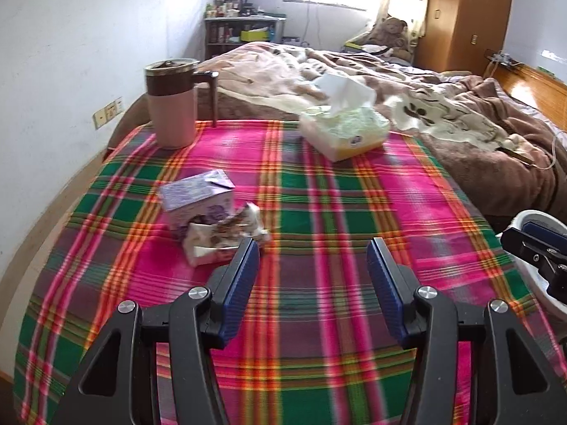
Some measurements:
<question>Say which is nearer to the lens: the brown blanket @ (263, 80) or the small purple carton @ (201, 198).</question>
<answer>The small purple carton is the nearer one.</answer>
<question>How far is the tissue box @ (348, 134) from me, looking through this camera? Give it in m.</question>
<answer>0.378 meters, roughly.</answer>
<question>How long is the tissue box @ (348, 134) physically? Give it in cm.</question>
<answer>It measures roughly 14.7 centimeters.</answer>
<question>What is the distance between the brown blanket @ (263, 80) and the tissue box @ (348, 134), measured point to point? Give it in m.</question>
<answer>Roughly 0.564 meters in a straight line.</answer>
